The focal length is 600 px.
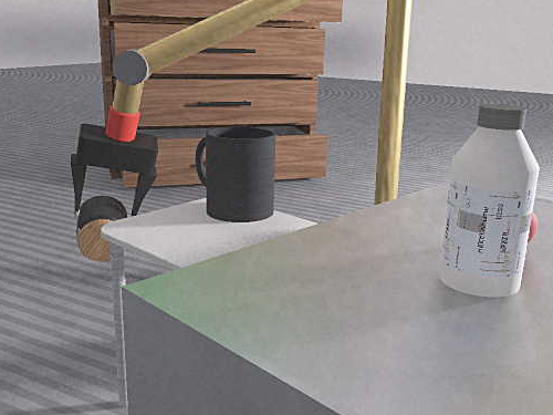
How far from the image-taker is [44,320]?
961 mm

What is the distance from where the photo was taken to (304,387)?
11.81 inches

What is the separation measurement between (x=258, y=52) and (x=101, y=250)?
35.27 inches

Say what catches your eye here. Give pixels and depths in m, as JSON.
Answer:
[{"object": "jar", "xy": [92, 225], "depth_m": 0.993}, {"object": "bottle", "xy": [490, 206], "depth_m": 0.390}, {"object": "mug", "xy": [238, 173], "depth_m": 0.697}]

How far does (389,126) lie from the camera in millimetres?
1001

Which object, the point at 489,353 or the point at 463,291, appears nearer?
the point at 489,353

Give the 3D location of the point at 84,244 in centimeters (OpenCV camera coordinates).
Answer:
(-32.2, 6.1, 100.6)

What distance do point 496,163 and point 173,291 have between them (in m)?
0.230

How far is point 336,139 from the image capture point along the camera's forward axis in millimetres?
2509

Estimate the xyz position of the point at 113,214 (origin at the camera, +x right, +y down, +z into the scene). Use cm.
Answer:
(-27.9, 1.1, 102.4)

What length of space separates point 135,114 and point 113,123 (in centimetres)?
3.7

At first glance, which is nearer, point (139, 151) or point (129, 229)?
point (129, 229)

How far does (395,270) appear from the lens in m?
0.447

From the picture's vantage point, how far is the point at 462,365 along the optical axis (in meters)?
0.324

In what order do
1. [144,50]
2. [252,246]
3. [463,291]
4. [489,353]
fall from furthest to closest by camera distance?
[144,50] > [252,246] > [463,291] > [489,353]

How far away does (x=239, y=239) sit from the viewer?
0.660 m

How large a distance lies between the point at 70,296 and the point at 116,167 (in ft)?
0.832

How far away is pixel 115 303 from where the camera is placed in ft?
2.325
